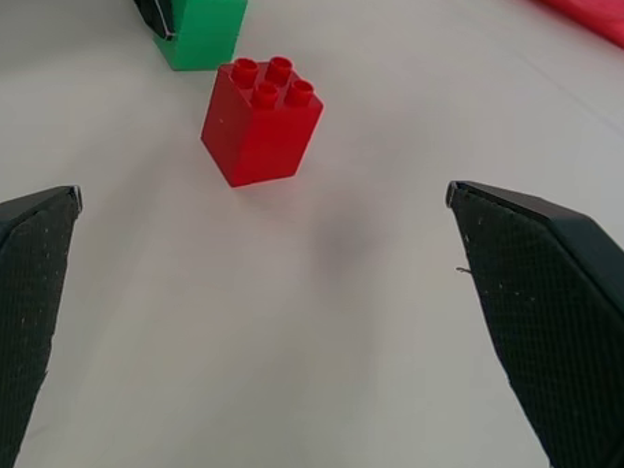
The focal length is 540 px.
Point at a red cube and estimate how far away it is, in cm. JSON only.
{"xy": [264, 110], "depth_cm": 19.1}
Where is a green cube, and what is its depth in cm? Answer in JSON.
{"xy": [210, 4], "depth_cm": 24.6}
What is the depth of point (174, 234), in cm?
18.4
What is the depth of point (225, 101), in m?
0.205
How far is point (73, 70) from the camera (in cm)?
24.2
